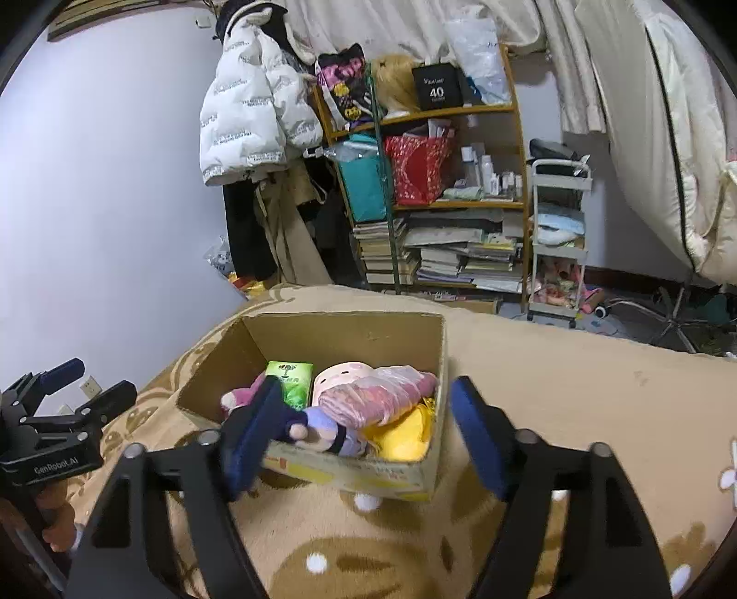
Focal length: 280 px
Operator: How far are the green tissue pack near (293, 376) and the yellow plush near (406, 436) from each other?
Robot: 14.2cm
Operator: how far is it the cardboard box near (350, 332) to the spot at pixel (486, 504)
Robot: 22.0cm
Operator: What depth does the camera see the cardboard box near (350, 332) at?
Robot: 29.4cm
